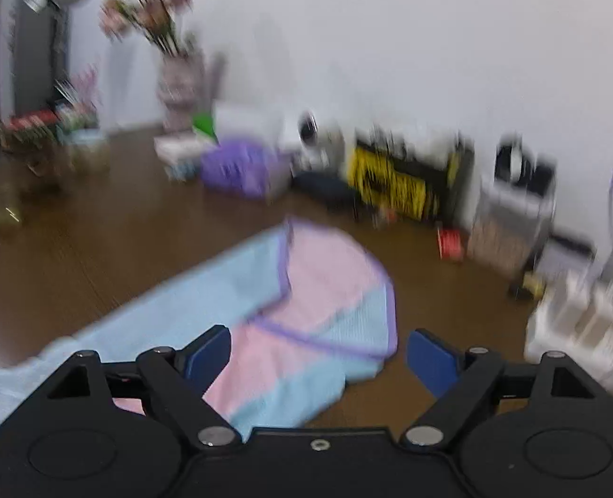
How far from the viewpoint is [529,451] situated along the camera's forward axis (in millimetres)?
44

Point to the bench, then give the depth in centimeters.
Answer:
(83,245), 42.8 centimeters

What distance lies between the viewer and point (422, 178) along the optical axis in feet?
1.760

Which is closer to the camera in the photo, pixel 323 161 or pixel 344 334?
pixel 344 334

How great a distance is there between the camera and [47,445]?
1.65 inches

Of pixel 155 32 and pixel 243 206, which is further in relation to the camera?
pixel 155 32

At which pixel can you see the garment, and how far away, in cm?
[319,292], 39.4 cm

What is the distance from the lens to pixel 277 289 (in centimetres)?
39.0

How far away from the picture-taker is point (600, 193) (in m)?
0.398

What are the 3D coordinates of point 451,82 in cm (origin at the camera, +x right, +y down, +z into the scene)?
(24.3, -28.2, 51.6)

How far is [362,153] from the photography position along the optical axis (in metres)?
0.605

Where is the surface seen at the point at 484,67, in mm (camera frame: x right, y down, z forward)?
(284, -294, 463)

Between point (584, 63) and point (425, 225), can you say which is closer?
point (584, 63)

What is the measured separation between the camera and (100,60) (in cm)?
160.4

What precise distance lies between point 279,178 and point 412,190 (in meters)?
0.226

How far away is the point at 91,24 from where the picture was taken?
161.4 centimetres

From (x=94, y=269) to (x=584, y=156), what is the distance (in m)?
0.705

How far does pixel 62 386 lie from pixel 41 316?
0.341 metres

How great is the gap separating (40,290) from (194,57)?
75.3cm
